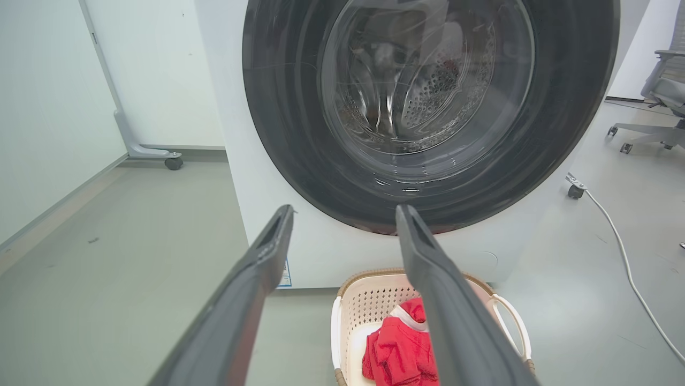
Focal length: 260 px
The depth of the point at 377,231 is 471 mm.
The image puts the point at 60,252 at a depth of 696 mm.
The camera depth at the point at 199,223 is 835 mm.
